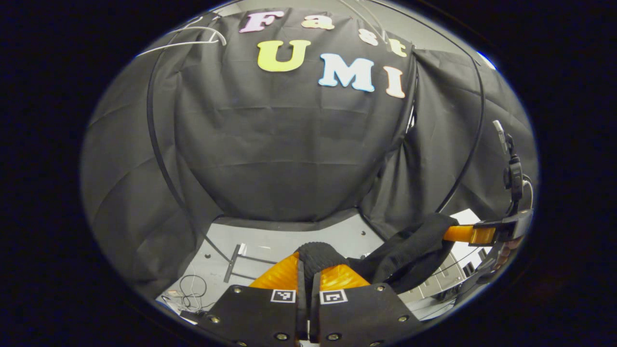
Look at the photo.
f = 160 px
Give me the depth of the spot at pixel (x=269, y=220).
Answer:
1.118 metres or so.
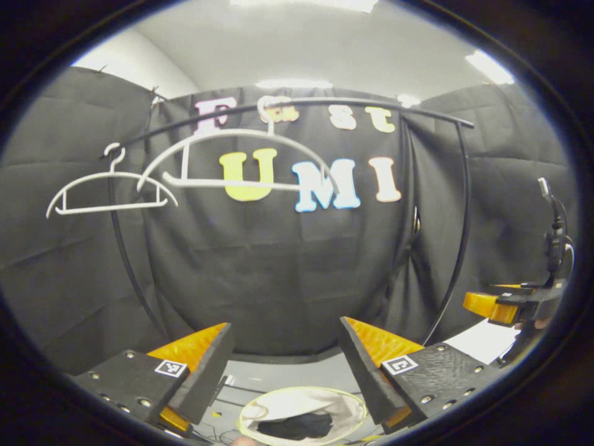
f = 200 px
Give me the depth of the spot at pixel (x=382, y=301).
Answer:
1.165 metres or so.
